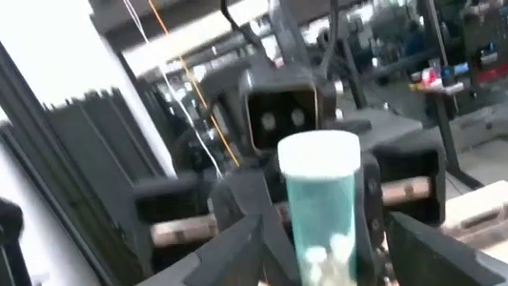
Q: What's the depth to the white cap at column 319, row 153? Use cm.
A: ~9.6 cm
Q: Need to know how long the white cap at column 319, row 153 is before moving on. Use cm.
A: ~2.7 cm
